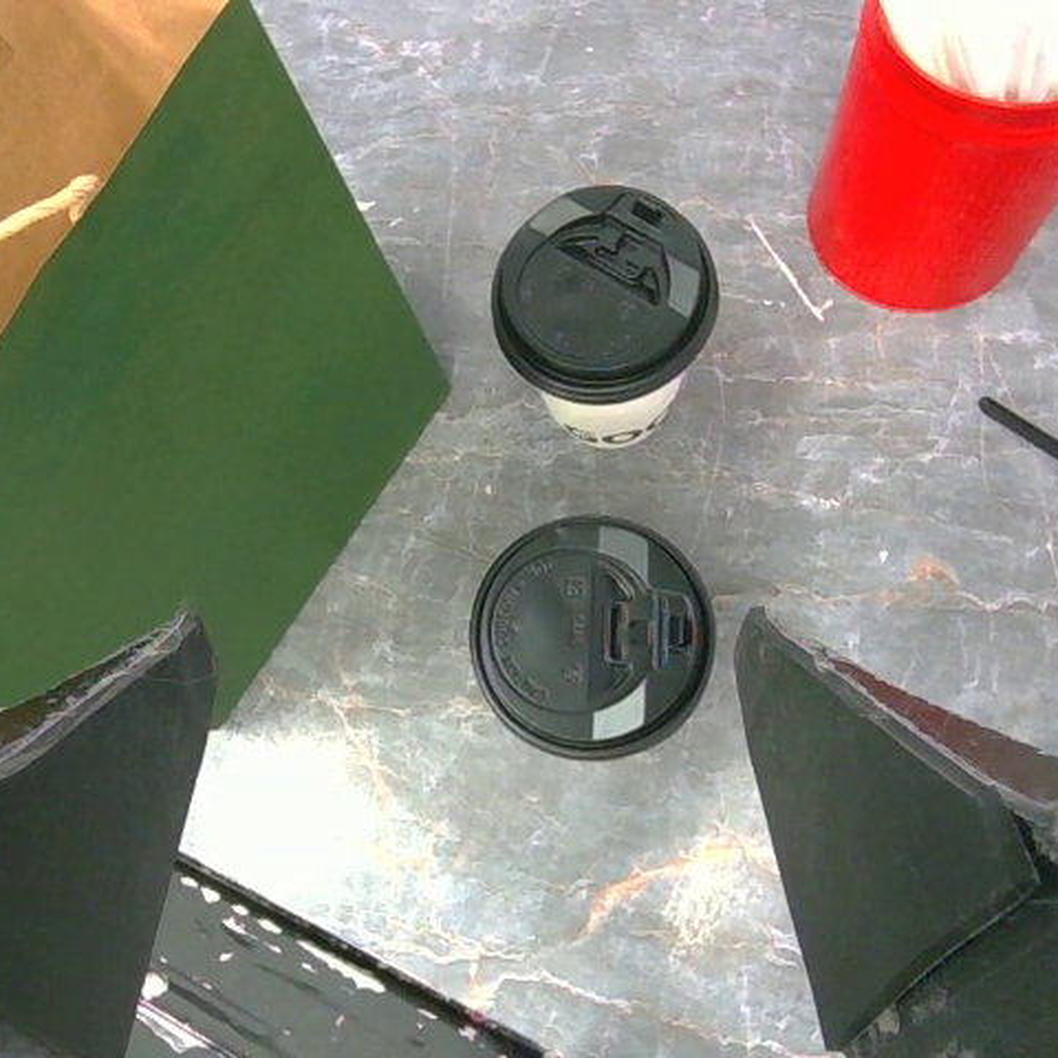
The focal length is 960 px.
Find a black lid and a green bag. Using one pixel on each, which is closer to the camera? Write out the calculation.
Black lid: pixel (607, 292), depth ≈ 37.0 cm
Green bag: pixel (146, 391), depth ≈ 29.3 cm
Comparison: 29.3 < 37.0
Answer: green bag
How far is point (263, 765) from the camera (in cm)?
46.9
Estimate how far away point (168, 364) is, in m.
0.294
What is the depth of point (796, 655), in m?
0.123
